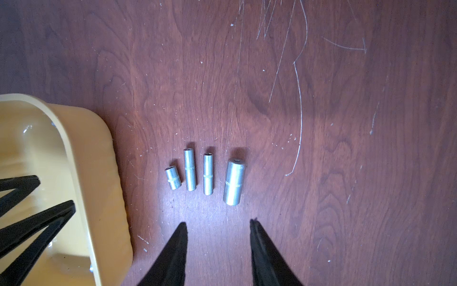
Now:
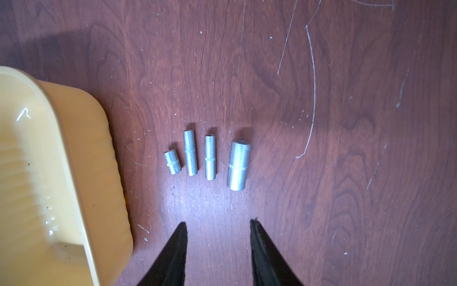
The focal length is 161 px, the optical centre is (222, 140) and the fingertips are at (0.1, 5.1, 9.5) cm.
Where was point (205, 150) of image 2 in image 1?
[204, 168]
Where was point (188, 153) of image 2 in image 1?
[188, 170]
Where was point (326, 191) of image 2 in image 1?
[311, 205]
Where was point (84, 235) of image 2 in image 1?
[89, 243]
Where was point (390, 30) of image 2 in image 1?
[363, 70]
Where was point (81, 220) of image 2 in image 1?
[87, 229]
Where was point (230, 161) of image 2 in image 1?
[226, 178]
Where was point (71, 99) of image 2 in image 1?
[79, 119]
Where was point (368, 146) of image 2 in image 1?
[347, 166]
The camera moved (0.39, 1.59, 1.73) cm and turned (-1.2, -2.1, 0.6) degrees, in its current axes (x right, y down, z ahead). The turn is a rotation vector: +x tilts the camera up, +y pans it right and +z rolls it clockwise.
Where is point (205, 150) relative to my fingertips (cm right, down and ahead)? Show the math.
Same point in image 1: (204, 168)
Lens distortion: small, but non-square pixels can throw off triangulation
Estimated depth ≈ 17.0 cm
Right of the camera = (x − centre x) × depth / focal length = (205 − 222) × 17.0 / 161 = -1.8 cm
Down from the camera = (y − centre y) × depth / focal length = (150 − 140) × 17.0 / 161 = 1.1 cm
From the fingertips = (right, down, depth) − fingertips = (-1.8, 1.1, 17.0) − (0.1, 5.1, 9.5) = (-1.9, -4.0, 7.5) cm
Would the fingertips close on that exact spot? no
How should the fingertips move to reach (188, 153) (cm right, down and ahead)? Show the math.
Same point in image 1: (188, 170)
Lens distortion: small, but non-square pixels can throw off triangulation
Estimated depth ≈ 17.2 cm
Right of the camera ≈ -3.6 cm
Down from the camera ≈ 1.2 cm
From the fingertips = (right, down, depth) − fingertips = (-3.6, 1.2, 17.2) − (0.1, 5.1, 9.5) = (-3.7, -3.9, 7.7) cm
Would the fingertips close on that exact spot? no
